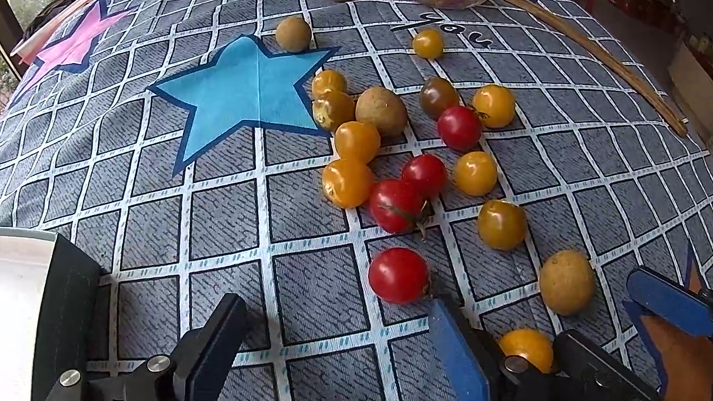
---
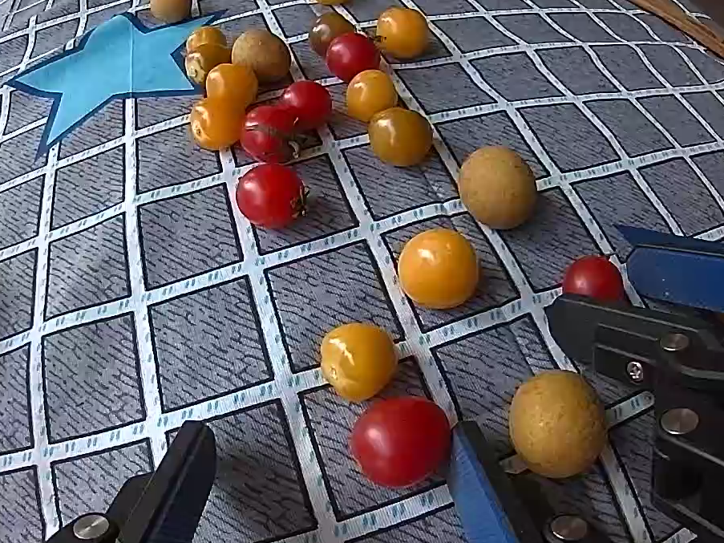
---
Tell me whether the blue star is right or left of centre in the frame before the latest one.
Left.

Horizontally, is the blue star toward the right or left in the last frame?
Left.

